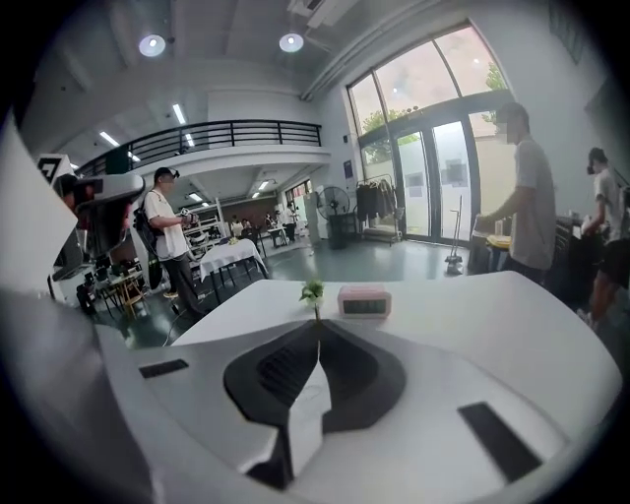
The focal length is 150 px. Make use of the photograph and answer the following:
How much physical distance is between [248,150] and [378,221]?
150.67 inches

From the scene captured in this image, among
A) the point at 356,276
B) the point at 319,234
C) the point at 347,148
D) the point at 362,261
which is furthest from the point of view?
the point at 319,234

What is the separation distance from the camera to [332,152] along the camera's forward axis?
13.091ft

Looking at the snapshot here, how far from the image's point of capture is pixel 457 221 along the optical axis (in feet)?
5.092

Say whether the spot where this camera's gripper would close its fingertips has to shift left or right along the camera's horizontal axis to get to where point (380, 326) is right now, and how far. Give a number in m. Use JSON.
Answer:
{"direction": "right", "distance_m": 0.151}

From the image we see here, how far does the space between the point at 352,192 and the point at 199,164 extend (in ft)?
12.600

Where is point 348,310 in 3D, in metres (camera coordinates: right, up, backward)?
(0.073, -0.160, -0.356)

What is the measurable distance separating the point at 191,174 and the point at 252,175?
2.282 meters

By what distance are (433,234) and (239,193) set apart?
657.3cm

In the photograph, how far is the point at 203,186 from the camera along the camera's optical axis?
3797 mm

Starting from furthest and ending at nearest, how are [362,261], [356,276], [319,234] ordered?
[319,234] → [362,261] → [356,276]

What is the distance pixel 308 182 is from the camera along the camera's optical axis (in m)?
5.602

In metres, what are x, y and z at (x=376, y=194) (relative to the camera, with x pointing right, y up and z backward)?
(1.261, 1.201, -3.094)

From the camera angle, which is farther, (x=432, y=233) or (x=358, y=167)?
(x=358, y=167)

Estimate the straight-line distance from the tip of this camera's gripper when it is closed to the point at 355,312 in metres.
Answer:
0.288

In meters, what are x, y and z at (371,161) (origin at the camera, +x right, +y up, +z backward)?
(1.323, 2.222, -3.391)

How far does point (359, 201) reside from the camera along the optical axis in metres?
3.508

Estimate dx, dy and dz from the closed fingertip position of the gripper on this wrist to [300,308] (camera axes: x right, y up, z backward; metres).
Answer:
(-0.055, -0.138, -0.335)

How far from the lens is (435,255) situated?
7.261 feet

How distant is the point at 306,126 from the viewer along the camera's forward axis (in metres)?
3.822

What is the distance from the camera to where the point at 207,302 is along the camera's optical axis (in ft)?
5.905

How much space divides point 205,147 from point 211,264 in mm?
3414

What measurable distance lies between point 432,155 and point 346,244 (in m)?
2.875

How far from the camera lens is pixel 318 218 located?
494.0 cm

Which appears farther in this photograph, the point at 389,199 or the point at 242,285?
the point at 389,199

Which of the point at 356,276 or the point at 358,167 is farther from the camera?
the point at 358,167

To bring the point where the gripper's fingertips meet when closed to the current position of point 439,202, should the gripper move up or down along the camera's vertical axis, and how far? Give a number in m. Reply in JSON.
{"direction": "up", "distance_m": 0.958}
